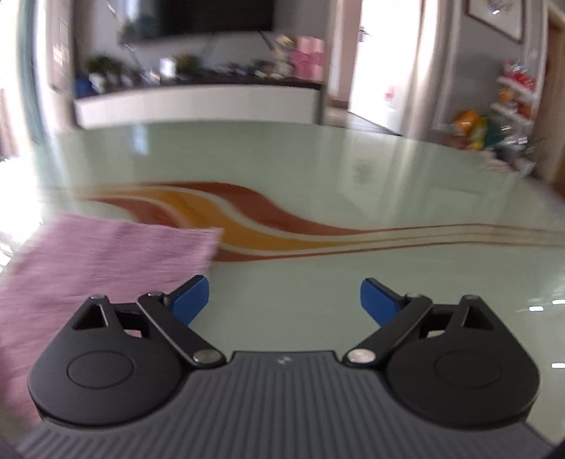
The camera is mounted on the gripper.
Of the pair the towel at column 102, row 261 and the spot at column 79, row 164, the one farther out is the spot at column 79, row 164.
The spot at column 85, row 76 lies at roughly 146.6 centimetres from the camera.
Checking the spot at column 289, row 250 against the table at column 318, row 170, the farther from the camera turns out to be the table at column 318, row 170.
